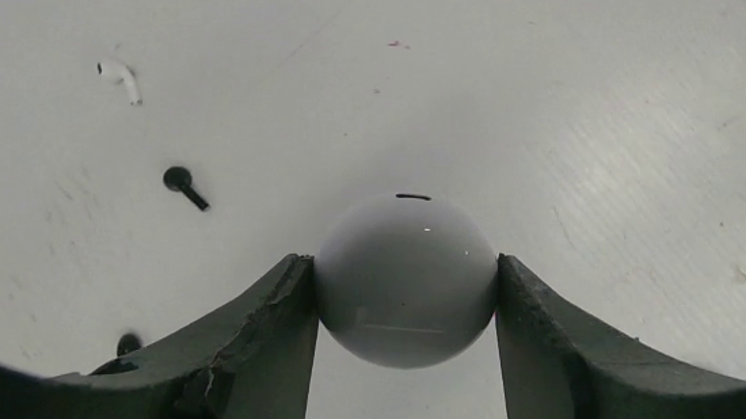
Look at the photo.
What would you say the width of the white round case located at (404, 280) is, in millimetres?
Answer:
46 mm
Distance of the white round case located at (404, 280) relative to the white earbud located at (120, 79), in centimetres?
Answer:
28 cm
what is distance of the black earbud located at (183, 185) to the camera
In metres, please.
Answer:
0.31 m
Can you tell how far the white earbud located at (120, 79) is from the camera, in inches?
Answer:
13 in
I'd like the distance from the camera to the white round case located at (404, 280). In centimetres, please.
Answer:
13 cm
